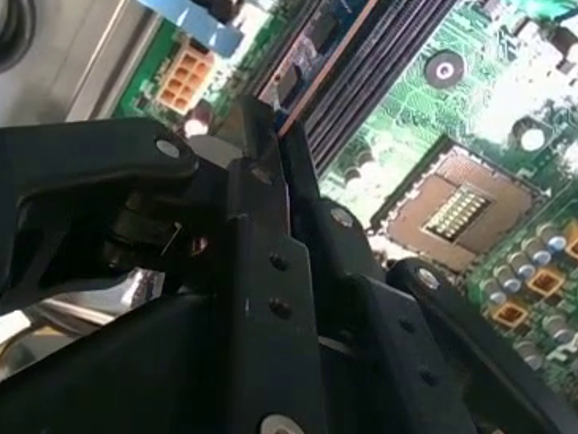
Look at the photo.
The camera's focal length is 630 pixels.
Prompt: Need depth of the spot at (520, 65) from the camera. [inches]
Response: approximately 7.5 inches

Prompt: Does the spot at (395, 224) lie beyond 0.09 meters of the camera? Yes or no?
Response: yes

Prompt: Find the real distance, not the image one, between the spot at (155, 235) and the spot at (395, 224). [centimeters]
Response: approximately 12.7 centimeters

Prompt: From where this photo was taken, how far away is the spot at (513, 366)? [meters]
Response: approximately 0.107 meters

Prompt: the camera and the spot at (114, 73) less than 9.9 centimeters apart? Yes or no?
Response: no

